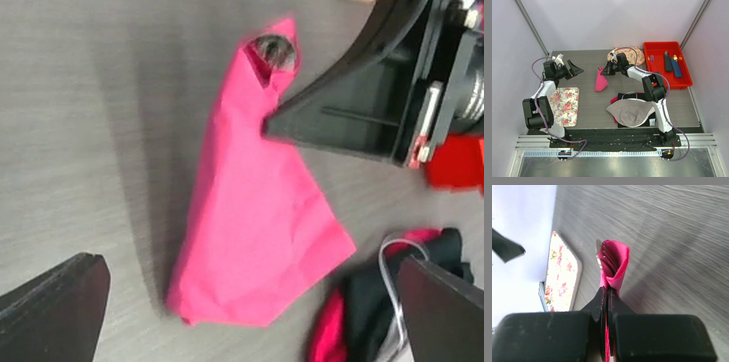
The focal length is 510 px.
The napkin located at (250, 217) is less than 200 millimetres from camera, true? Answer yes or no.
no
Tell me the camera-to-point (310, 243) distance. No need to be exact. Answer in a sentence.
From where the picture was taken, point (310, 243) is about 327 millimetres away.
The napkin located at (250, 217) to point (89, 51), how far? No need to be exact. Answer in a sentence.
The segment joining the napkin located at (250, 217) and point (89, 51) has a length of 138 millimetres.
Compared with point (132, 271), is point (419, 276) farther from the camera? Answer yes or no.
no
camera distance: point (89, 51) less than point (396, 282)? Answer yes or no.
yes
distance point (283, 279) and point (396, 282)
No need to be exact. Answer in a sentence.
Point (283, 279) and point (396, 282) are 187 millimetres apart.
